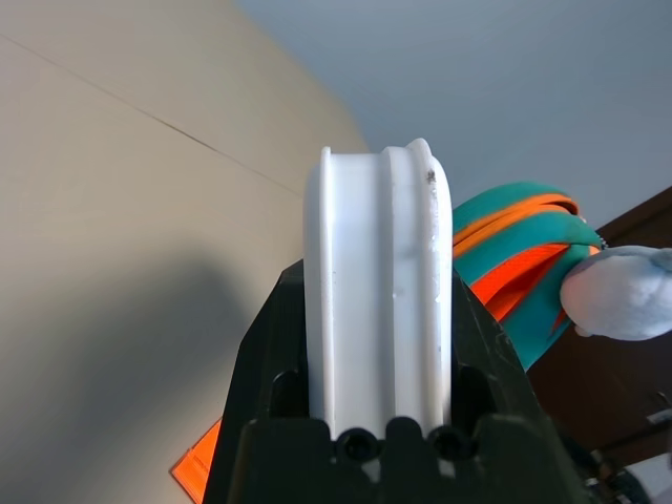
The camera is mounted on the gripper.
Camera distance of the spot at (26, 447), in centimeters?
=> 17.0cm.
Measure the straight-line distance from the spot at (282, 329) to the spot at (399, 331). (Unit: centimeters)
=> 2.5cm.
Looking at this photo, what's the depth of the spot at (381, 333), in centimeters?
=> 8.1cm.
What is the distance between the camera and the spot at (282, 329), in centimeters?
=> 8.9cm.
